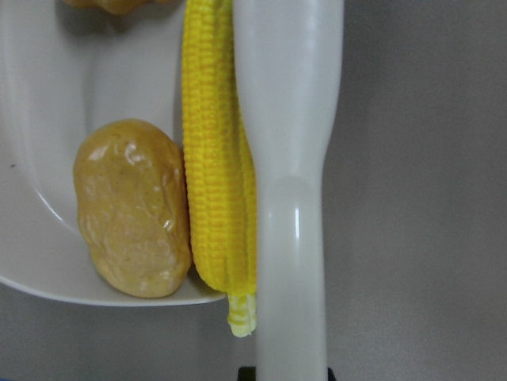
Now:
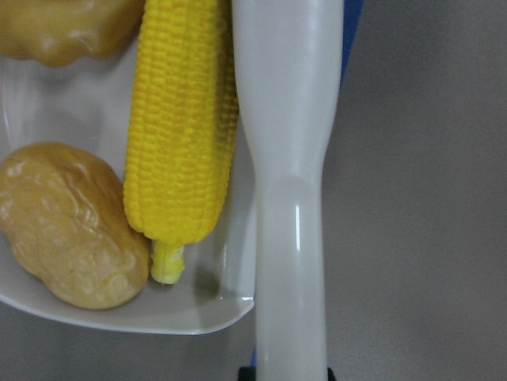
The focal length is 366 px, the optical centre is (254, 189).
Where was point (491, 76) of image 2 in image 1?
[481, 19]
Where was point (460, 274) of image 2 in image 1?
[475, 216]
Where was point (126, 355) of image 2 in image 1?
[164, 338]
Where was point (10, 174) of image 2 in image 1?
moved
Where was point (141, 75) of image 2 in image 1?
moved
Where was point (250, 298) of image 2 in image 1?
hidden
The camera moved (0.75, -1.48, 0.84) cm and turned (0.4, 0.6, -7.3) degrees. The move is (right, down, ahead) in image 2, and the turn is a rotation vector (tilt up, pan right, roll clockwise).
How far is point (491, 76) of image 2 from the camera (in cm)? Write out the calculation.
In image 1: (481, 19)
Lens distortion: small
Without the rotation = (481, 19) rotated by (-0.4, -0.6, 7.3) degrees = (494, 53)
Disparity in y = 53 - 76 = -23 px
Pixels from centre = 53 - 189 = -136 px
Depth = (focal length × move down - pixels from centre × move ahead) / disparity = (366 × (-1.48) - (-136) × 0.84) / (-23) = (-541.68 - (-114.24)) / (-23) = -427.44 / (-23) = 18.6 cm
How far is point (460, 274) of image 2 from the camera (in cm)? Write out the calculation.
In image 1: (475, 216)
Lens distortion: small
Without the rotation = (475, 216) rotated by (-0.4, -0.6, 7.3) degrees = (465, 246)
Disparity in y = 246 - 274 = -28 px
Pixels from centre = 246 - 189 = 57 px
Depth = (focal length × move down - pixels from centre × move ahead) / disparity = (366 × (-1.48) - 57 × 0.84) / (-28) = (-541.68 - 47.88) / (-28) = -589.56 / (-28) = 21.1 cm
